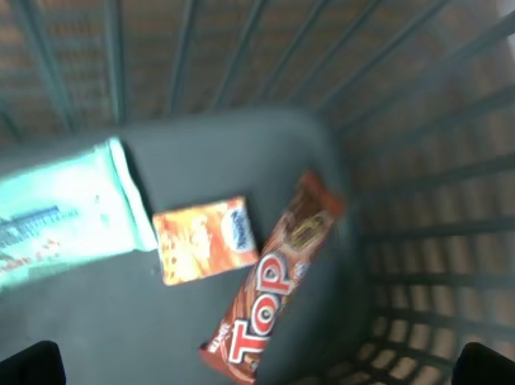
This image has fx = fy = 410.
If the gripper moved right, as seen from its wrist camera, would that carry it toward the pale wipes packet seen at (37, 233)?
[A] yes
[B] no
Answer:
B
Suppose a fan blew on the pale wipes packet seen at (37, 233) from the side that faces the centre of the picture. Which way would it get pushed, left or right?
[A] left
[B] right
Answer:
A
